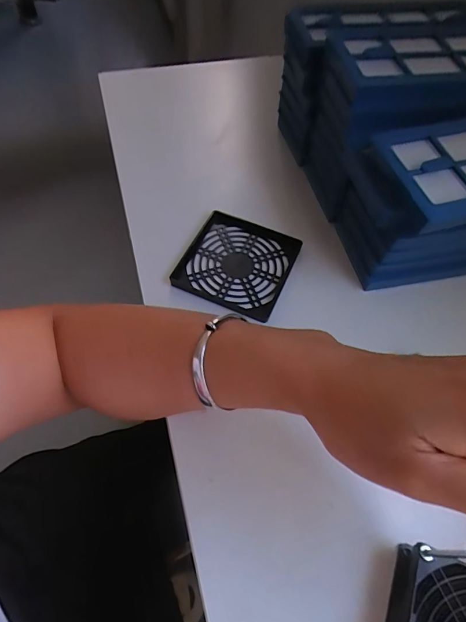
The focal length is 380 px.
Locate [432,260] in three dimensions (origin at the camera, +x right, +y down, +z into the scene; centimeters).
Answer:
(17.1, -4.4, 32.8)

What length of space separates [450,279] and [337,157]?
16.0cm

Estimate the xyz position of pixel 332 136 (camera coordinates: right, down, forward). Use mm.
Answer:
(89, -156, 342)

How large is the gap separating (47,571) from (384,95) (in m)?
0.55

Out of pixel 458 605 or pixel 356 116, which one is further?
pixel 356 116

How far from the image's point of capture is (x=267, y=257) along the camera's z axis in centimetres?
37.2

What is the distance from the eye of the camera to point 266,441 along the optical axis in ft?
0.88

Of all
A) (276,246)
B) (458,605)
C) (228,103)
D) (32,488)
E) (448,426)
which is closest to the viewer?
(448,426)

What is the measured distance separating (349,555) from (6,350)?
26.4cm

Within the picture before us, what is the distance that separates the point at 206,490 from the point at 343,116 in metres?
0.31

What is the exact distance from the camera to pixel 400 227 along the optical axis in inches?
11.20

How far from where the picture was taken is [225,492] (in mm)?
263

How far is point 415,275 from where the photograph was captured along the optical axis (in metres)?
0.35

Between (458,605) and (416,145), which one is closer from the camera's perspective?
(458,605)

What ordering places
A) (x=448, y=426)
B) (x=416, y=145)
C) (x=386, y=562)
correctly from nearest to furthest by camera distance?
(x=448, y=426), (x=386, y=562), (x=416, y=145)

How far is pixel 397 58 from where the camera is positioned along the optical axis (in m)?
0.32

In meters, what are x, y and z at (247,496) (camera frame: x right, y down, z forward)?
(0.010, 0.128, 0.264)

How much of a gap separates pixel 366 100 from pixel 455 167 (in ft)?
0.28

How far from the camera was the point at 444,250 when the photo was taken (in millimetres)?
316

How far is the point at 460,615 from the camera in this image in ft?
0.71

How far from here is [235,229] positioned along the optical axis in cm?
38.5

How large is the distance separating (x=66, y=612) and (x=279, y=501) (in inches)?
11.73

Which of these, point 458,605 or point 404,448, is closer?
point 404,448
